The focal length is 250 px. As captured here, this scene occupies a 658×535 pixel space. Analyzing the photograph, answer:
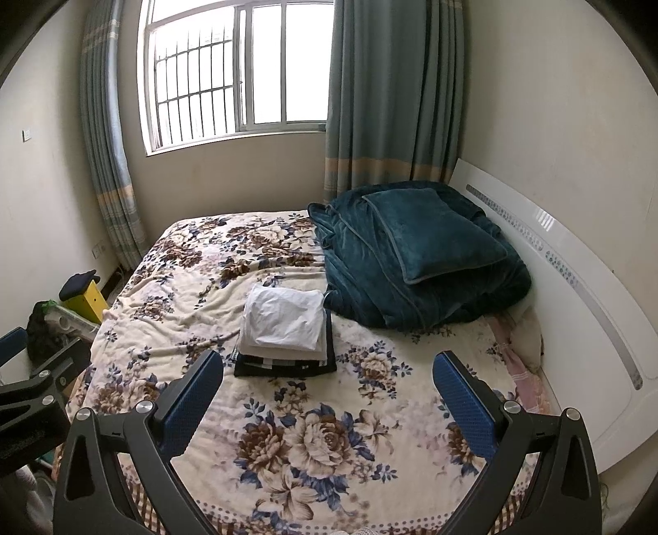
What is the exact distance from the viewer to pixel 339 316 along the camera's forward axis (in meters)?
0.998

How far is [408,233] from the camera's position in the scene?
38.16 inches

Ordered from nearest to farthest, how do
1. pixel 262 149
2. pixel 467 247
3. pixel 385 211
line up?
pixel 467 247 < pixel 385 211 < pixel 262 149

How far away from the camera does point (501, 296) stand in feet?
2.999

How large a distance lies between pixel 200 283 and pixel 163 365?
18.14 inches

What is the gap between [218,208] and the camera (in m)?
1.868

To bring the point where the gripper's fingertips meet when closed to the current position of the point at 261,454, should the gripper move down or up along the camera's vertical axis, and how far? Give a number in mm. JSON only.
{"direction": "down", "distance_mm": 452}

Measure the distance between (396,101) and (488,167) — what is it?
28.81 inches

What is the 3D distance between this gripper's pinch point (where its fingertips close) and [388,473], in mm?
661

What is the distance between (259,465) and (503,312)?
1.190 meters

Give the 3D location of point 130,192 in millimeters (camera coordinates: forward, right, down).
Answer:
(1560, -1651, -735)

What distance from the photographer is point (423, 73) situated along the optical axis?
46.31 inches

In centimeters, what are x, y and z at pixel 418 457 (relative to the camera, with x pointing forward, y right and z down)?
(56.1, 26.2, 50.7)

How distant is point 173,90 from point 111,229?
1.360 m

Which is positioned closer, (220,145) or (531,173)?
(531,173)

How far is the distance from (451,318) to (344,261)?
519 millimetres

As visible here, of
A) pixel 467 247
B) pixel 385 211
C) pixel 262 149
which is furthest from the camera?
pixel 262 149

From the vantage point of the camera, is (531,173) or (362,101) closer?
(531,173)

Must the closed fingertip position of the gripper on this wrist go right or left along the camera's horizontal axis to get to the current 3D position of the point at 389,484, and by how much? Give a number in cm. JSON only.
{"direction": "right", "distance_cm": 16.8}

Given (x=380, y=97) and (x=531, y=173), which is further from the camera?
(x=380, y=97)

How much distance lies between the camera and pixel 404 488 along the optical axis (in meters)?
0.488

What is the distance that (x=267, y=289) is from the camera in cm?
83.5

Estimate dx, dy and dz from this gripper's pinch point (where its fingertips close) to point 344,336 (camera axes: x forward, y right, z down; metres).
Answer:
(0.795, 0.065, 0.171)

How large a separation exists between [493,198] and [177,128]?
244.1cm

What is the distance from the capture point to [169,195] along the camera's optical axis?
1.748 metres

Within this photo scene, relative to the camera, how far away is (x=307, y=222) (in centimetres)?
151.1

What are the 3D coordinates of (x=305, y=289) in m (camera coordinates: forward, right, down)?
(1.091, -0.092, 0.041)
